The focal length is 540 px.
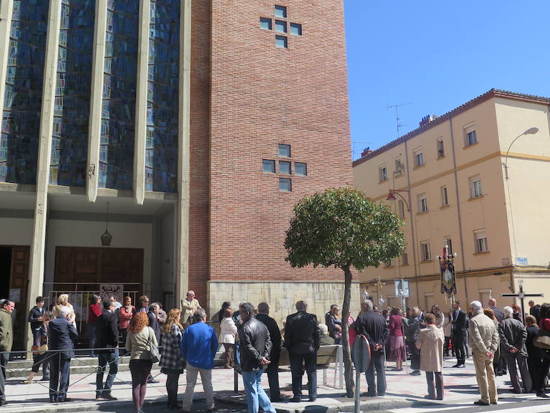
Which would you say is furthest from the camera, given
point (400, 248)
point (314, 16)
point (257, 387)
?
point (314, 16)

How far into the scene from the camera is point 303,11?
18433mm

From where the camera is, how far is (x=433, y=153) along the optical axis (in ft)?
103

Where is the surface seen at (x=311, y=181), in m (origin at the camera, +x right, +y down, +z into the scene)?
(1.17, -0.78, 17.24)

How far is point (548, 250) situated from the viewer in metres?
25.9

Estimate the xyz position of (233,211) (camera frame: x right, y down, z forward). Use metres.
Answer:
(-1.24, 0.16, 16.07)

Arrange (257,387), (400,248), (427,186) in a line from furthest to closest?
(427,186) → (400,248) → (257,387)

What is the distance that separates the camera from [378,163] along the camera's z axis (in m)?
36.7

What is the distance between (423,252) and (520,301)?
7.07 m

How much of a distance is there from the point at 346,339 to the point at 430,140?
78.9 ft

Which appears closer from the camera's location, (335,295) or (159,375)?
(159,375)

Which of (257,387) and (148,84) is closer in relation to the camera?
(257,387)

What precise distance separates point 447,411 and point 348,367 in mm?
1749

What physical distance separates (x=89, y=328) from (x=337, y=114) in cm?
1044

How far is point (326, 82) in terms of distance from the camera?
59.9 feet

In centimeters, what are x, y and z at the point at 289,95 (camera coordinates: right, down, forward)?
(47, -361, 1757)

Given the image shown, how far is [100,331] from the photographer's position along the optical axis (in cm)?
1049

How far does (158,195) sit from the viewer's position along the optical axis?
51.1 feet

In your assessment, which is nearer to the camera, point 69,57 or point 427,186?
point 69,57

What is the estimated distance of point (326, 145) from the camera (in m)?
17.7

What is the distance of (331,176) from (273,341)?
9.14 meters

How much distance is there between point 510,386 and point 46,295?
13.0m

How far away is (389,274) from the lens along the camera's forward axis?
34.3 meters
